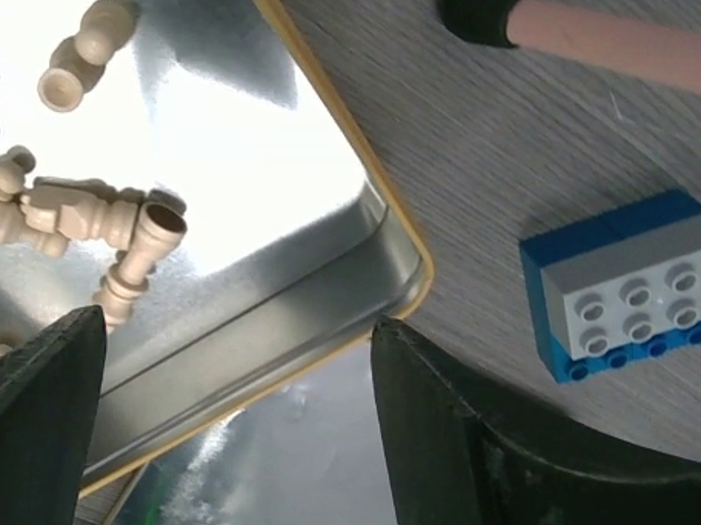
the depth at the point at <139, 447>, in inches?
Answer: approximately 9.1 in
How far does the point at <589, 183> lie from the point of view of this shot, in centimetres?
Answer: approximately 27.0 cm
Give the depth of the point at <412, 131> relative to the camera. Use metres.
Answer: approximately 0.243 m
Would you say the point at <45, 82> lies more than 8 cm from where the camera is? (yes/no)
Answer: yes
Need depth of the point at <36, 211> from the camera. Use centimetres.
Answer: approximately 21.1 cm
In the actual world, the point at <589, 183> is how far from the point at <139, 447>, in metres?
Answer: approximately 0.196 m
